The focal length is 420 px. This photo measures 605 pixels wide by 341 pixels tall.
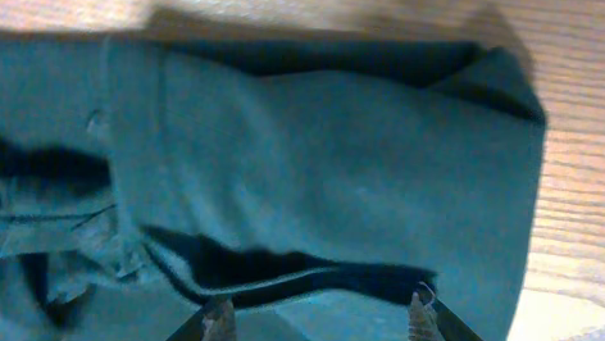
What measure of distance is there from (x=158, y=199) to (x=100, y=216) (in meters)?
0.03

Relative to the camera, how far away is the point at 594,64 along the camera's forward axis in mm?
169

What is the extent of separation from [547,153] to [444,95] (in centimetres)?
6.4

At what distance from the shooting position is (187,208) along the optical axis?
15.3 cm

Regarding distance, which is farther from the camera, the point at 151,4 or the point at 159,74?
the point at 151,4

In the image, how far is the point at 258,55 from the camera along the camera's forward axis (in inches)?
6.86

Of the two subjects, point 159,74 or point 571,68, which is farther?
point 571,68

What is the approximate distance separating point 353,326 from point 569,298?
113 millimetres

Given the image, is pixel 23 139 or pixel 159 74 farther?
pixel 23 139

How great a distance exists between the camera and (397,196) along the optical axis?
5.91 inches

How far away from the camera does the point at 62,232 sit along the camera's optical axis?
0.553 ft

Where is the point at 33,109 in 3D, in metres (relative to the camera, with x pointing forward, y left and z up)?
(0.175, 0.111, 0.025)

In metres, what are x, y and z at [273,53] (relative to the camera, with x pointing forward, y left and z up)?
(0.174, 0.012, 0.049)

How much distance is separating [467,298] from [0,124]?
203 millimetres

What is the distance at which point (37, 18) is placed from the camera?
0.572 feet

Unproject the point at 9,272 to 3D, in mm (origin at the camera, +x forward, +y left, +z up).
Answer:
(169, 116, -41)

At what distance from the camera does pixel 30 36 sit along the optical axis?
17.7cm

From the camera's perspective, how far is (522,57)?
16.9 cm

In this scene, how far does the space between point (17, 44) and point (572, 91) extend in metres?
0.23

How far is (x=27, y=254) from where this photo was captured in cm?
17.1

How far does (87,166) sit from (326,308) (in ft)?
0.38
